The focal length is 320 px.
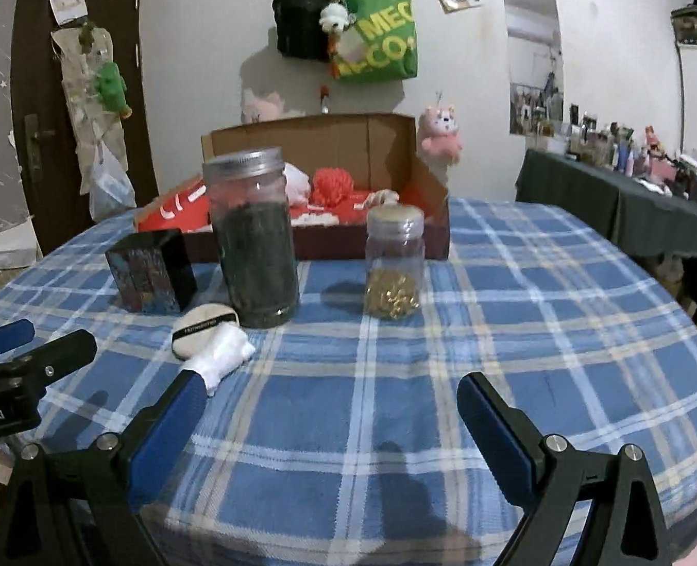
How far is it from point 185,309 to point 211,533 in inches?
7.87

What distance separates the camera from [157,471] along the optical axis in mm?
64

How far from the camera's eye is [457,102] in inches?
44.91

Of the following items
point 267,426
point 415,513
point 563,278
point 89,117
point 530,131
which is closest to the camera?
point 415,513

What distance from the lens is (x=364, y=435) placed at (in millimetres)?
152

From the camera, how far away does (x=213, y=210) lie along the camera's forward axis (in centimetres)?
19.5

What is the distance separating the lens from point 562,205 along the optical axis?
3.077 feet

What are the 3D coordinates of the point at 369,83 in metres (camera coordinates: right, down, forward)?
(0.099, -0.831, 1.139)

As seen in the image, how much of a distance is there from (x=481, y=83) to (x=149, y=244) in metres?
1.40

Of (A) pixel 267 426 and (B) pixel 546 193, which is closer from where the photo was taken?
(A) pixel 267 426

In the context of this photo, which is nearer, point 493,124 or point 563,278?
point 563,278

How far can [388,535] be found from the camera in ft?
0.33

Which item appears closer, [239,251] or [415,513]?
[415,513]

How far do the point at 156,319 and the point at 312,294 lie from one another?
142 millimetres

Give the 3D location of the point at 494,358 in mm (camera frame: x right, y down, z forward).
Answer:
(99, 50, 195)

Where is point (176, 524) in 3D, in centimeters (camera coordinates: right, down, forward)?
(-7.7, 11.2, 9.9)

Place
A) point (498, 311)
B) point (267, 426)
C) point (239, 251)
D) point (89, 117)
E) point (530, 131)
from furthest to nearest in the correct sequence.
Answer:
point (530, 131)
point (89, 117)
point (498, 311)
point (239, 251)
point (267, 426)

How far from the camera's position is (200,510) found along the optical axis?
109 millimetres

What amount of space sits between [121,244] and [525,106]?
1513 mm

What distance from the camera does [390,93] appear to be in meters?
1.16

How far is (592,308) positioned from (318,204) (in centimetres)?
39.2

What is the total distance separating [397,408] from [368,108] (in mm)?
1310

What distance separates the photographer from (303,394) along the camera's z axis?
17.8cm
